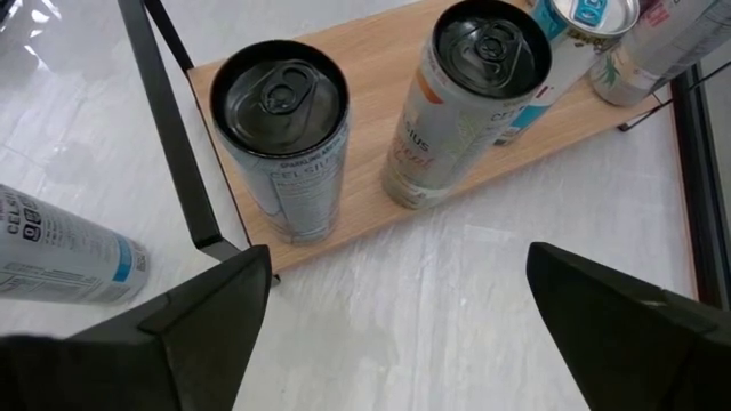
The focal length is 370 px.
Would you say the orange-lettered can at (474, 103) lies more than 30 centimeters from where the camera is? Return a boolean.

False

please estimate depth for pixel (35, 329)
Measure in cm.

29 centimeters

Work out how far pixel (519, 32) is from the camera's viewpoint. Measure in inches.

7 inches

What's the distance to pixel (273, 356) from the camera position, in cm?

30 centimeters

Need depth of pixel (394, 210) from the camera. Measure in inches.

12 inches

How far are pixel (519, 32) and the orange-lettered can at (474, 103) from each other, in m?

0.04 meters

